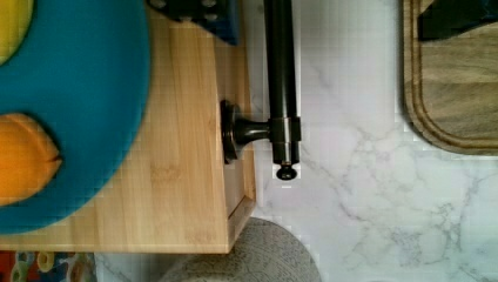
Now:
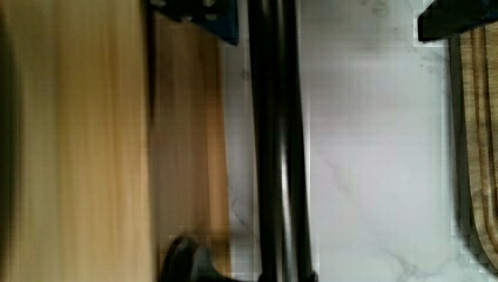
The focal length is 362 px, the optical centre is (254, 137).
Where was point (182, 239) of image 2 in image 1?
[226, 101]
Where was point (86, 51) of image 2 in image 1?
out of view
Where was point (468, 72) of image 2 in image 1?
[407, 3]
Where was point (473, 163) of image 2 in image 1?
[407, 64]
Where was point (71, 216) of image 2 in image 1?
[177, 73]
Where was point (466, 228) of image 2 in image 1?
[404, 108]
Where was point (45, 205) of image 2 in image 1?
[164, 68]
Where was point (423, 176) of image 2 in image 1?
[377, 75]
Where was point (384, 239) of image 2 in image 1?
[351, 117]
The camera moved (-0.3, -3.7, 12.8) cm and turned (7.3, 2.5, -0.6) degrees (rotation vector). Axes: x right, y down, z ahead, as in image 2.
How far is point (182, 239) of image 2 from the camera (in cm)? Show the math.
Same point in image 1: (226, 101)
Lens distortion: small
Corrected for the turn = (226, 101) rotated by (-7.3, -2.5, 0.6) degrees = (210, 147)
Shift in y = 147 - 239 = -92 px
Pixels from centre = 147 - 137 = 10 px
Depth = (focal length * move down - pixels from centre * move ahead) / shift = (362 * (-3.7) - 10 * 12.8) / (-92) = (-1339.4 - 128) / (-92) = -1467.4 / (-92) = 16.0 cm
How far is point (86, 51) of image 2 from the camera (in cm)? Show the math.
Same point in image 1: out of view, so can't triangulate
Depth: about 12.1 cm
